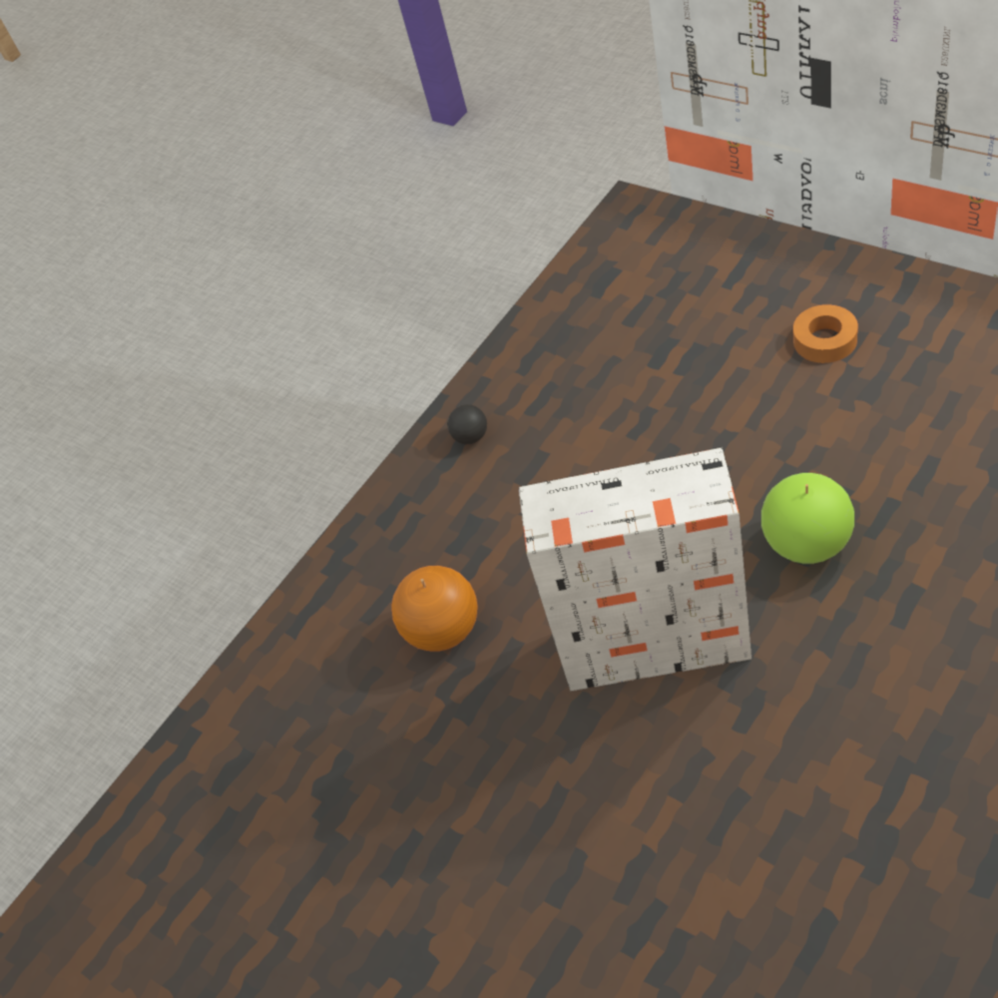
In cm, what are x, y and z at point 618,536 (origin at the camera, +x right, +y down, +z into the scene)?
(8.6, 2.7, 89.6)

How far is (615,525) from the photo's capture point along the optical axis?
90.2cm

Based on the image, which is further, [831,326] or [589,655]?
[831,326]

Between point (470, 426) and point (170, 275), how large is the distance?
5.276 ft

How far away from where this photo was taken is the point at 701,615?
3.235 feet

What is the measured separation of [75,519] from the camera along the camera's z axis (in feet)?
7.40

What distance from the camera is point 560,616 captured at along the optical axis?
0.97m

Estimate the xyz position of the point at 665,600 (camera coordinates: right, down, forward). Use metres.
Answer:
(0.128, 0.078, 0.965)

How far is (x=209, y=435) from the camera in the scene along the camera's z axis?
2317mm

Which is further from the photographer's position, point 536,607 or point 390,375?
point 390,375

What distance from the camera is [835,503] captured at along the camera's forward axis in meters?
1.04

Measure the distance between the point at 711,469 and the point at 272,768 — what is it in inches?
18.11

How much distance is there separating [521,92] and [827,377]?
5.831 feet

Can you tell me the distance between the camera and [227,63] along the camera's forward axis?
3115mm

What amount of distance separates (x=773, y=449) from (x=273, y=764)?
0.54m

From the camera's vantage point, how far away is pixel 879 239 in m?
1.47
